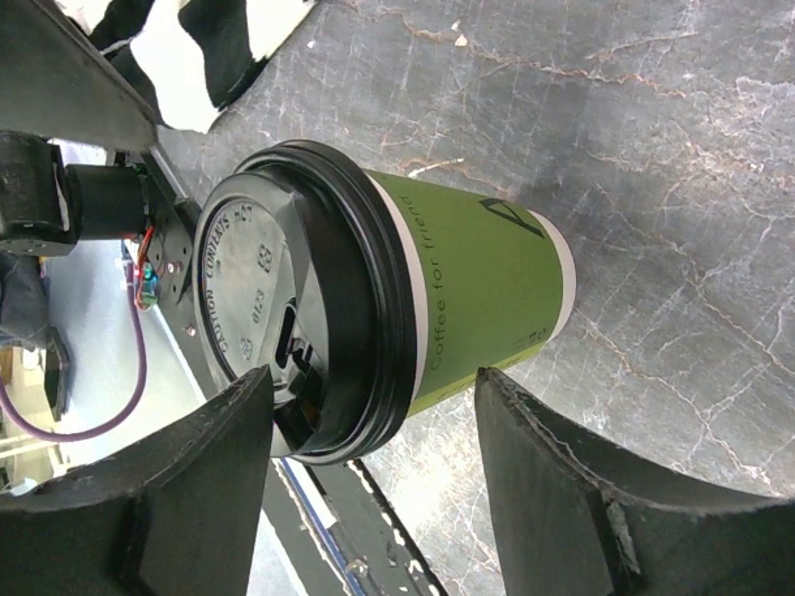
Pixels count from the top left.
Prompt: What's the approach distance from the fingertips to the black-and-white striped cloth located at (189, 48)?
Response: ~30.3 cm

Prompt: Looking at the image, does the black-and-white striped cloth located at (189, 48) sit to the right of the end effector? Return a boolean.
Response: False

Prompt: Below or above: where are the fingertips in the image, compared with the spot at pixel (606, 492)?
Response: Above

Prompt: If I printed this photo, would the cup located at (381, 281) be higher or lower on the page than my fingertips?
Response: Higher

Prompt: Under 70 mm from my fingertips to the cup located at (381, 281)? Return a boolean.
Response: True

